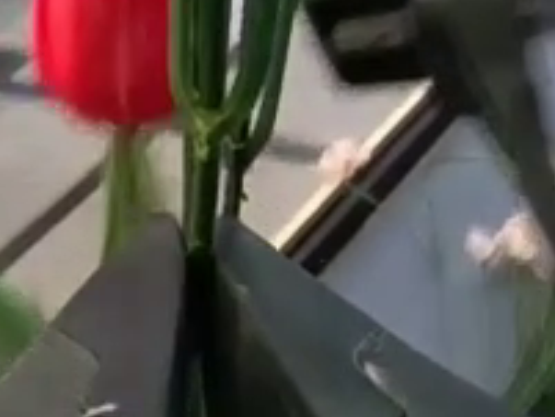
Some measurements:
Input: Calculate the distance from the red tulips seen at (106, 1) to pixel (197, 313). In inches, please. Digits only.
Output: 3.0
Input: Quick check: how far is pixel (180, 324) from pixel (241, 125) in inches? Digits only.
Output: 1.3
Input: What's the depth of the red tulips seen at (106, 1) in this frame in inches? Digits only.
Output: 5.8
Input: Distance of pixel (241, 125) from the lens in inches? Digits only.
Output: 4.1
